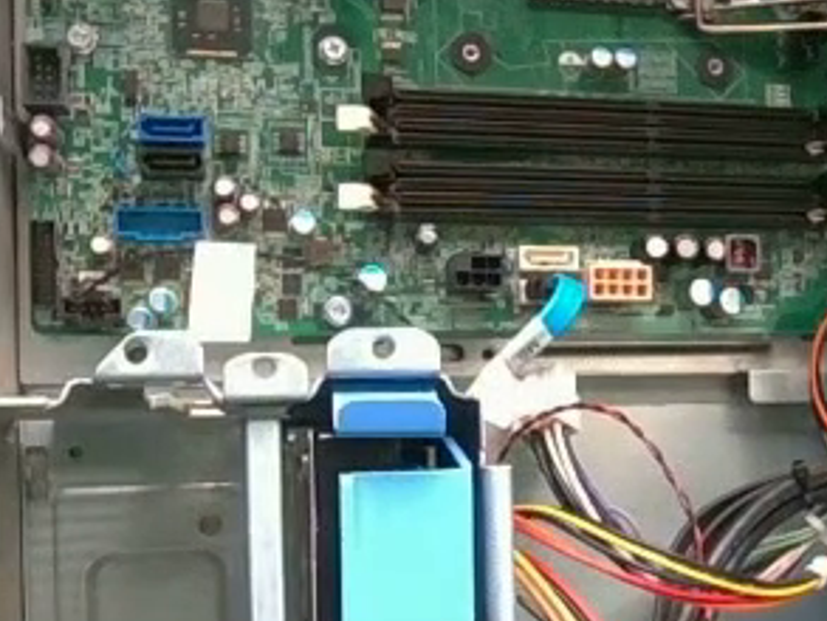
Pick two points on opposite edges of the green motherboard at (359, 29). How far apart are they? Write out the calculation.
Actual size ≈ 18.6 cm
Endpoints: (23, 29), (695, 29)
Size in pixels = 695 - 23 = 672 px
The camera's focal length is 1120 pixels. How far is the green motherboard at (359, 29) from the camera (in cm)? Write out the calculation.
Distance = focal length * actual size / size in pixels = 1120 * 18.6 / 672 = 31.0 cm
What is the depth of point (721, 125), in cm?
32.8
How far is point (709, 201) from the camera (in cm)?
32.5
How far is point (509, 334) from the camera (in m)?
0.31
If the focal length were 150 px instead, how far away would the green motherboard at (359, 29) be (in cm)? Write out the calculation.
Distance = focal length * actual size / size in pixels = 150 * 18.6 / 672 = 4.2 cm
